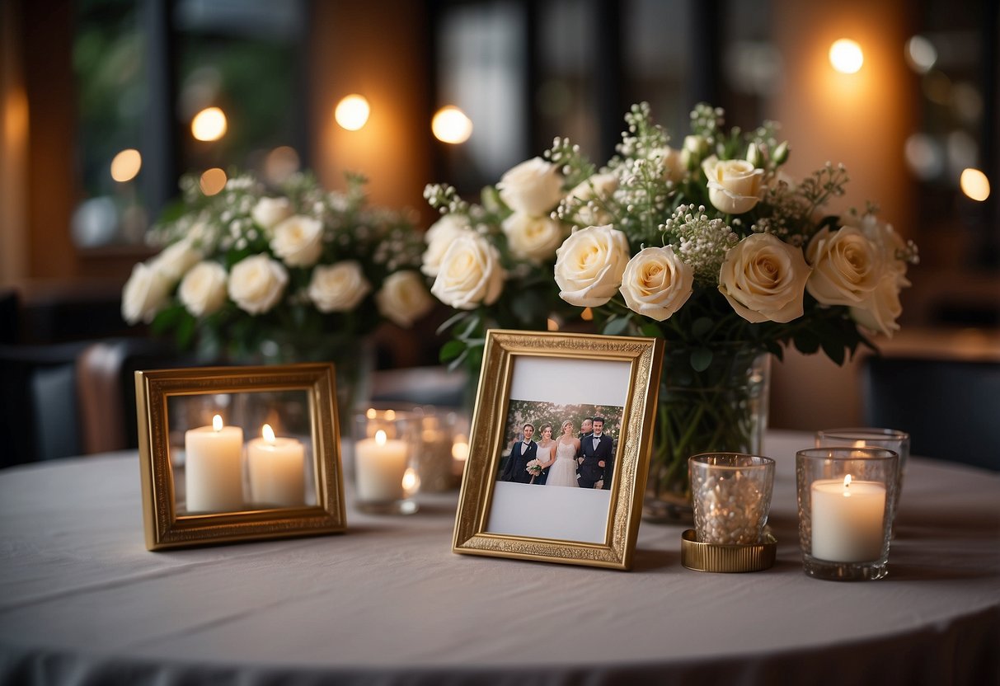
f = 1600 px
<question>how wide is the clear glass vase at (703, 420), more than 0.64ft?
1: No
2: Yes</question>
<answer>1</answer>
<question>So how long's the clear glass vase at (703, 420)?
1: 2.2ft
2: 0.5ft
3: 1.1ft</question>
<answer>2</answer>
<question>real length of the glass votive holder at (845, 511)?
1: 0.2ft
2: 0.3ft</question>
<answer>2</answer>
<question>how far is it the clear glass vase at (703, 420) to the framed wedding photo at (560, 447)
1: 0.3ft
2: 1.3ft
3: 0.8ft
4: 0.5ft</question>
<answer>4</answer>
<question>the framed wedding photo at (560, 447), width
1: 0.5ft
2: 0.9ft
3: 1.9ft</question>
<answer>1</answer>
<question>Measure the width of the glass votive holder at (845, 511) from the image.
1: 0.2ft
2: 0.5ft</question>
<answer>1</answer>
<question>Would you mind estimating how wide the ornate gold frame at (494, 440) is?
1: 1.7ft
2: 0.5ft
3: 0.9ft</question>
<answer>2</answer>
